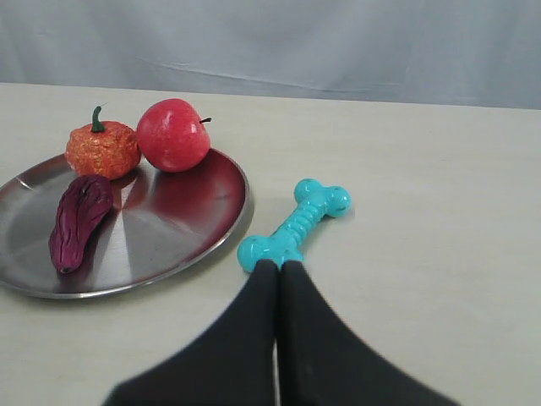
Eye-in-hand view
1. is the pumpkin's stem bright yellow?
No, the pumpkin's stem is dark green.
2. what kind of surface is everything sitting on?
a pale, light-colored tabletop
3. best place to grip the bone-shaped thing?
around its narrow middle
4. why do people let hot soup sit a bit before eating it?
So it cools down enough not to burn their mouth.
5. What is the distance between the camera and the orange pumpkin toy @ (102, 150)?
17.9 in.
